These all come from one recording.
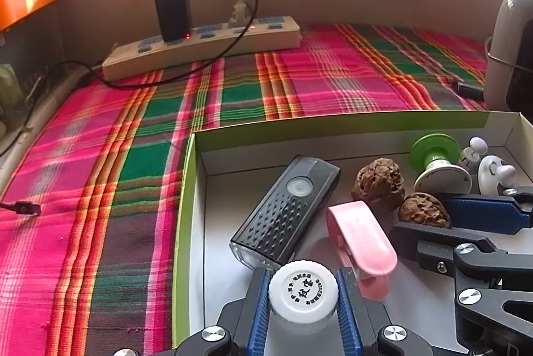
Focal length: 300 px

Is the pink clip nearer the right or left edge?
Right.
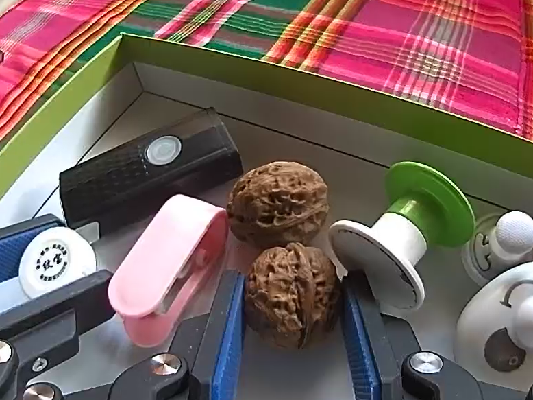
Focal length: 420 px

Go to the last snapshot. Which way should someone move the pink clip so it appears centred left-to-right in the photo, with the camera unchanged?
Right.
